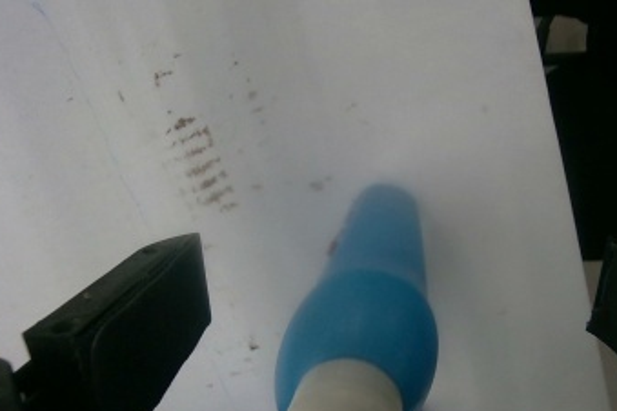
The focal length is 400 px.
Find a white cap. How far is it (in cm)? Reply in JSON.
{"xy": [346, 402], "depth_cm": 9.7}
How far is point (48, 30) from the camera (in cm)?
27.0
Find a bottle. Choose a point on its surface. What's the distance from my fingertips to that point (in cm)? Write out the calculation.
Where the fingertips would meet: at (392, 244), depth ≈ 11.4 cm
Bottle: at (359, 346), depth ≈ 11.3 cm
Forward = object depth - fingertip depth = 11.3 - 11.4 = -0.1 cm
Right of the fingertips ≈ -0.9 cm
Down from the fingertips ≈ 2.9 cm
Straight-line distance = √(forward² + right² + down²) = √((-0.1)² + (-0.9)² + 2.9²) = 3.0 cm
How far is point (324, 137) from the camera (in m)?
0.270
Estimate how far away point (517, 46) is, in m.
0.244
